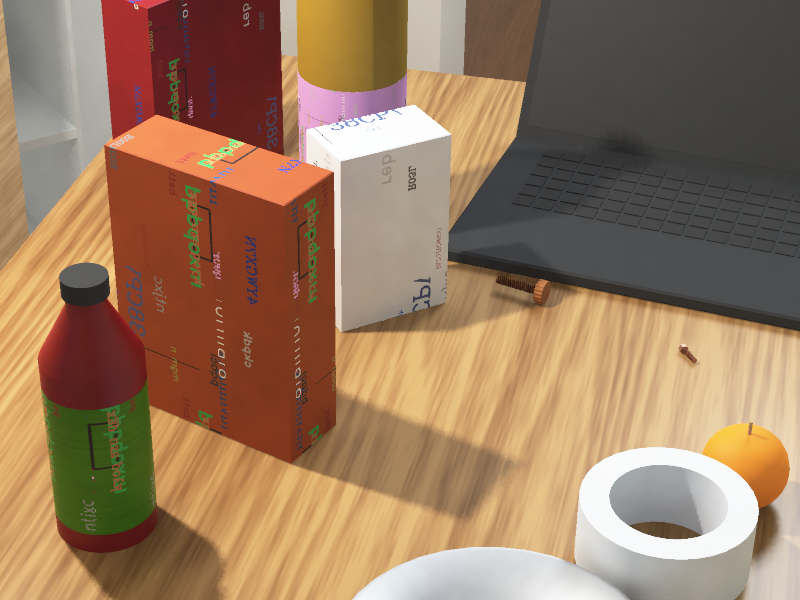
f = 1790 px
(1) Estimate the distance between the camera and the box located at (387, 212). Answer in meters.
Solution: 1.36
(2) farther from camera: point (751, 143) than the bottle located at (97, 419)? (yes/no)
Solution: Yes.
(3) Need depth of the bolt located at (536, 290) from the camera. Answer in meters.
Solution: 1.42
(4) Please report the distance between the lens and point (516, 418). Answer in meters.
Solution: 1.30
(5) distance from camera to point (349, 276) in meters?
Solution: 1.37
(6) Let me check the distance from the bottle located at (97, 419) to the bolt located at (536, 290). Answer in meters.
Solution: 0.44
